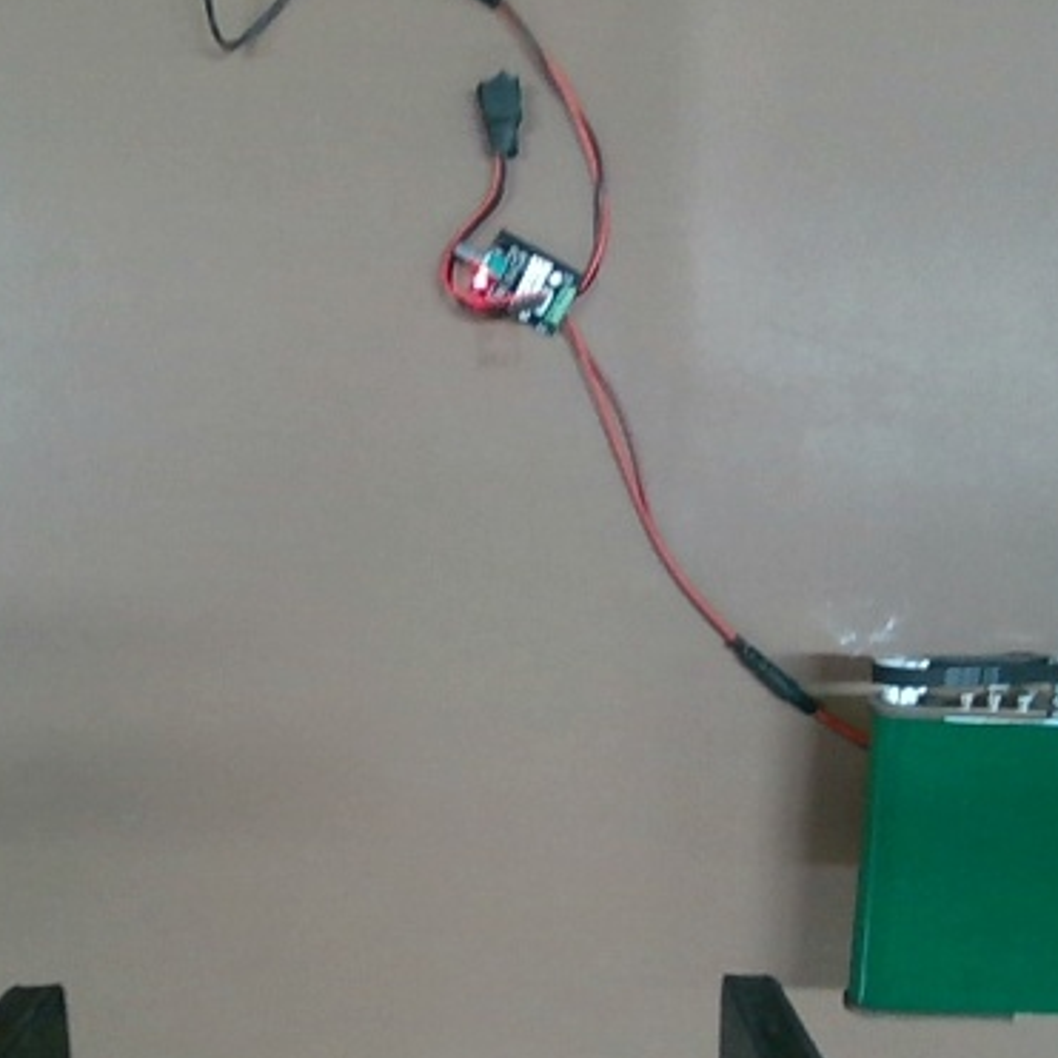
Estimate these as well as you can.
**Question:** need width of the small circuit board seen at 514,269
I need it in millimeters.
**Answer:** Roughly 34 millimeters.

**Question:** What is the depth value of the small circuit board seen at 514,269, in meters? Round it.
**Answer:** Roughly 0.56 meters from the viewpoint.

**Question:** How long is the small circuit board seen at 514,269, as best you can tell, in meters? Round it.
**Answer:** 0.05 meters or so.

